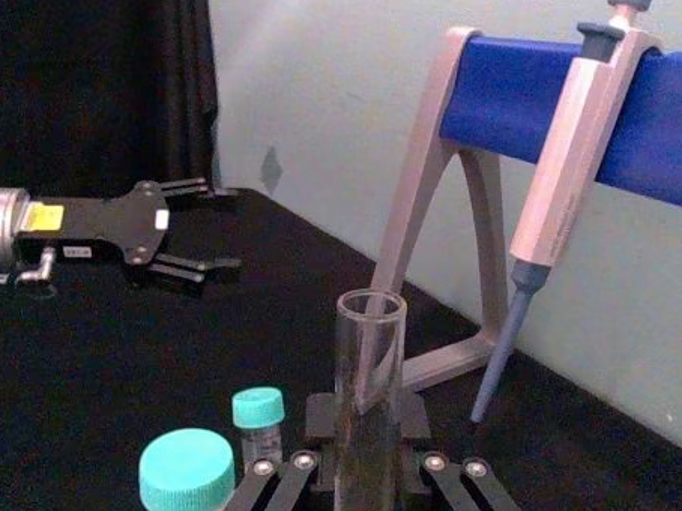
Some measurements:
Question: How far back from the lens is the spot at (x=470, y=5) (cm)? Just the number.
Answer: 50.0

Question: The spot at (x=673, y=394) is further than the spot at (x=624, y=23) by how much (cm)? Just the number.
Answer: 15.6

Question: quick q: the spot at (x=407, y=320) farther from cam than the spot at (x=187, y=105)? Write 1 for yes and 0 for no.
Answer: 0

